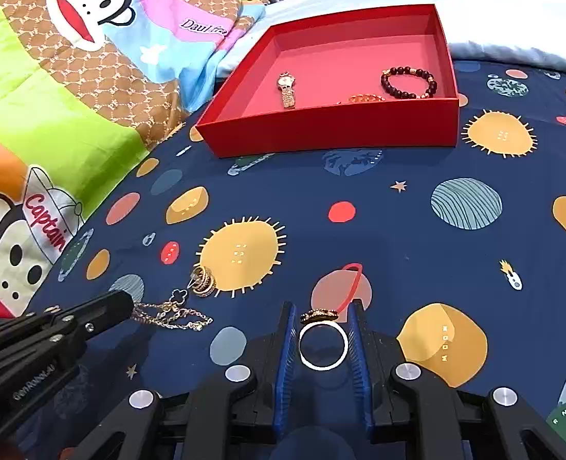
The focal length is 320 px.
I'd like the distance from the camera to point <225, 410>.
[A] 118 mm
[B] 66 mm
B
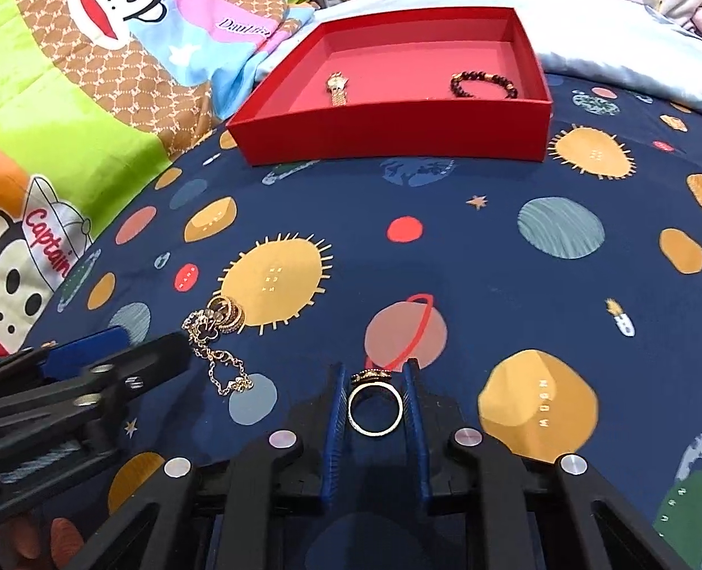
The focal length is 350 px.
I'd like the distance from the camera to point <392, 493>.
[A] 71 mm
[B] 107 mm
B
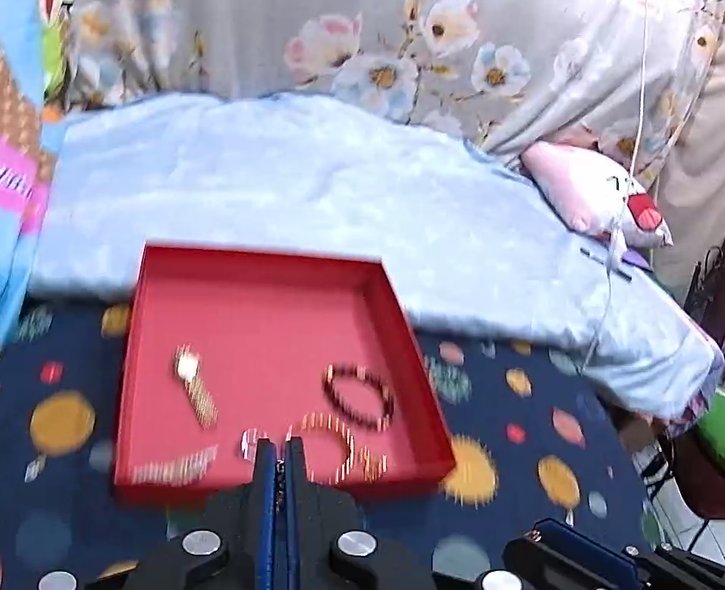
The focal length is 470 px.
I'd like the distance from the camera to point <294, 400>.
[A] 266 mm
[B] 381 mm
B
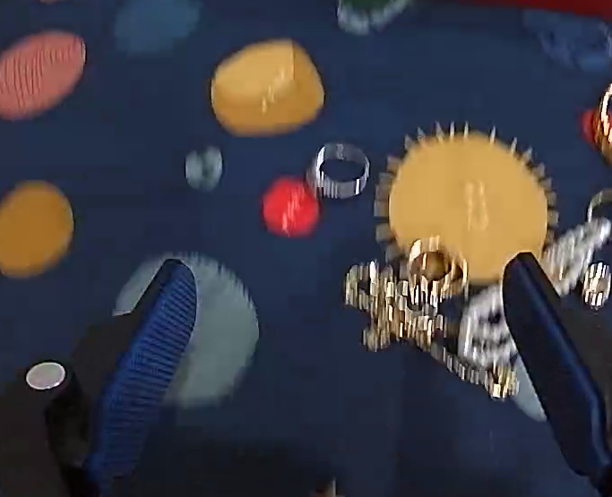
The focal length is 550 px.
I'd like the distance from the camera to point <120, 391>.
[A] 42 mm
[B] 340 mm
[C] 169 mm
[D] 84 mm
D
